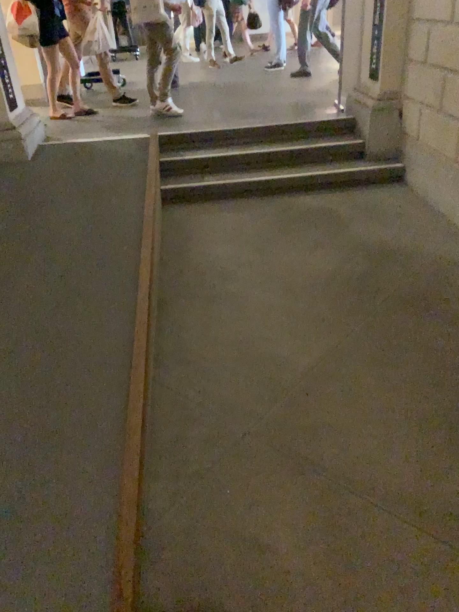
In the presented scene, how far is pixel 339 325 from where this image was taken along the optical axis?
102 inches

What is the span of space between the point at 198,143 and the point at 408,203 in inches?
77.0

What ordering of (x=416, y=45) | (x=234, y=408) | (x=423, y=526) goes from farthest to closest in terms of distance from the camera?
(x=416, y=45)
(x=234, y=408)
(x=423, y=526)

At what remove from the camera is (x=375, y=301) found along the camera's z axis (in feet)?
9.10

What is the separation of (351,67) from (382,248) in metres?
2.25

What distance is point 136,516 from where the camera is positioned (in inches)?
63.0

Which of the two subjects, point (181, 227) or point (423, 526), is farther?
point (181, 227)

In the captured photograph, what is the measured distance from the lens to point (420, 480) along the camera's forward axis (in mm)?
1740

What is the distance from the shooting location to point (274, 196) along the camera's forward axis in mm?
4285

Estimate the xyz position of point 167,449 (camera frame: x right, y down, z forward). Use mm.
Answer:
(-234, 574, 1939)

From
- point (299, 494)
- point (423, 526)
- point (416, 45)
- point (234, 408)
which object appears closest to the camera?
point (423, 526)

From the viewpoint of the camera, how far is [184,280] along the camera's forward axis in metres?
3.12

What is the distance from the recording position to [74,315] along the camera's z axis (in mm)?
2482

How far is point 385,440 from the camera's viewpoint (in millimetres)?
1907

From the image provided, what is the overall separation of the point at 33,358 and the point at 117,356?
38 centimetres

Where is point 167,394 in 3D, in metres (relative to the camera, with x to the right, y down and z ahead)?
(-0.27, 0.42, 2.22)

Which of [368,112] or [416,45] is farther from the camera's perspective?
[368,112]

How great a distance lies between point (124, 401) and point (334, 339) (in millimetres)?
1080

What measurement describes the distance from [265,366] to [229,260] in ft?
3.69

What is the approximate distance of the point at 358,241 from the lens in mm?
3426

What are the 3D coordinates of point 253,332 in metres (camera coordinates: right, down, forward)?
(0.13, 0.17, 2.58)

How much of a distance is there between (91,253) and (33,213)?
2.57 feet
